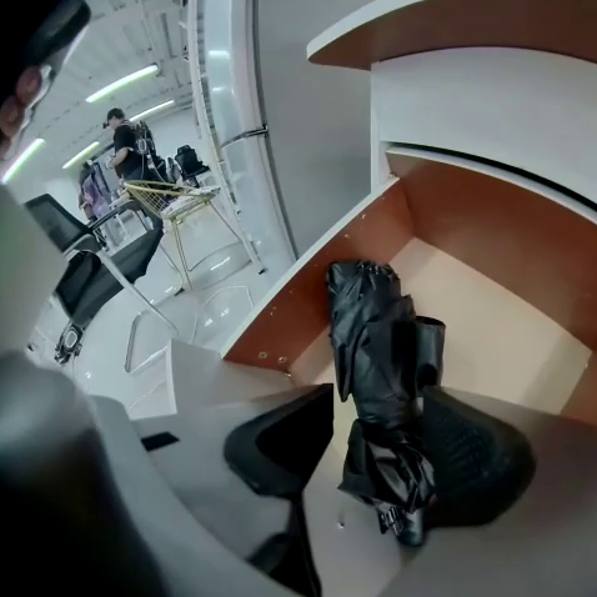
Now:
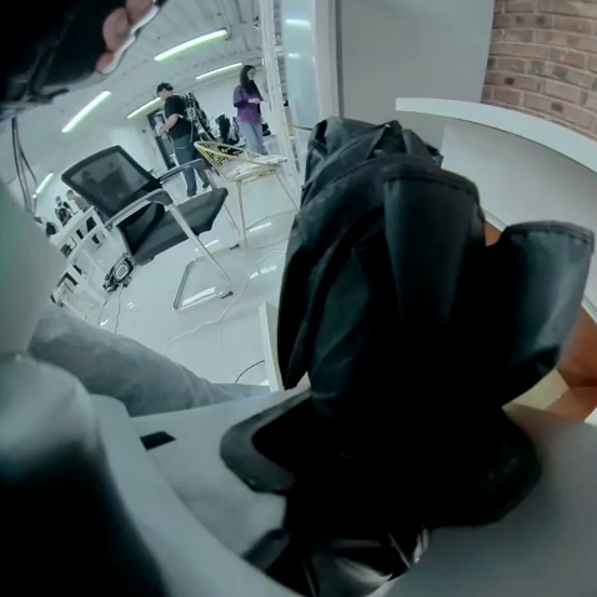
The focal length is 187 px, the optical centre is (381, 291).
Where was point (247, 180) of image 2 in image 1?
[182, 215]
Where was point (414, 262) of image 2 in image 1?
moved
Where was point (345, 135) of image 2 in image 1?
moved
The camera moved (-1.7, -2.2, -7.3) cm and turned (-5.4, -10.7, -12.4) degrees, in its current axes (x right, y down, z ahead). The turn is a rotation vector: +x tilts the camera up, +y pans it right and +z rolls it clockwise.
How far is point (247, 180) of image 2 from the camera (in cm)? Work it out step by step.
In image 1: (182, 215)
Lens distortion: too large to triangulate
Estimated depth ≈ 80.7 cm
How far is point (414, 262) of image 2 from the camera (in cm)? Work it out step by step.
In image 1: it moved, so can't triangulate
Estimated depth ≈ 5.8 cm
